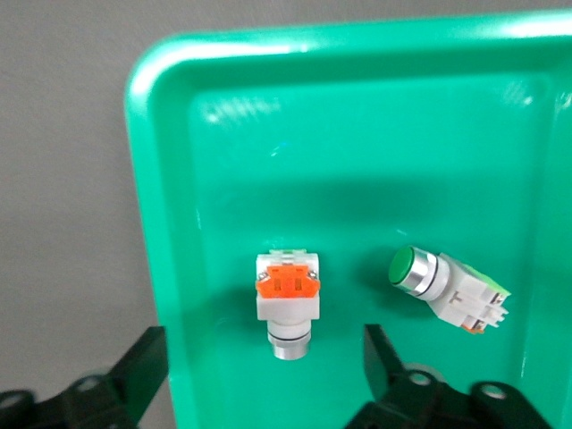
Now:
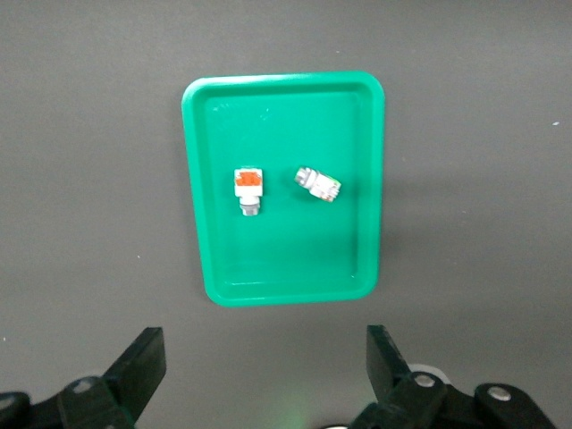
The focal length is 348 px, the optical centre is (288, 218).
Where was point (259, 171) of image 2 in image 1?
[314, 261]
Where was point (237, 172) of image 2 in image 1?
[262, 264]
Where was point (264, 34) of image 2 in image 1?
out of view
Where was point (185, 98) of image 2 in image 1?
[134, 90]
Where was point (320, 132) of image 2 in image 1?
[454, 169]
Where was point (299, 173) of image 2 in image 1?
[415, 270]
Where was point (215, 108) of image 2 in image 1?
[213, 116]
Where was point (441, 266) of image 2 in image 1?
out of view
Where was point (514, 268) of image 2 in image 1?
out of view
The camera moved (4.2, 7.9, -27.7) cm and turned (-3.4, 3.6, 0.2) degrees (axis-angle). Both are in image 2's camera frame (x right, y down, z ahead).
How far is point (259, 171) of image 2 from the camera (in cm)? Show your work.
Match in image 1: (314, 261)
Lens distortion: small
With the camera's turn undone = (314, 261) rotated by (3.4, -3.6, -0.2) degrees = (292, 240)
Disparity in y = 240 - 171 = 69 px
Pixels from centre = 240 - 218 = 22 px
Depth = (focal length × move down - pixels from centre × move ahead) / disparity = (348 × 7.9 - 22 × (-27.7)) / 69 = (2749.2 - (-609.4)) / 69 = 3358.6 / 69 = 48.7 cm
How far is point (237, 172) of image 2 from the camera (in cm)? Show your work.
Match in image 1: (262, 264)
Lens distortion: small
With the camera's turn undone = (262, 264) rotated by (3.4, -3.6, -0.2) degrees = (240, 243)
Disparity in y = 243 - 172 = 71 px
Pixels from centre = 243 - 218 = 25 px
Depth = (focal length × move down - pixels from centre × move ahead) / disparity = (348 × 7.9 - 25 × (-27.7)) / 71 = (2749.2 - (-692.5)) / 71 = 3441.7 / 71 = 48.5 cm
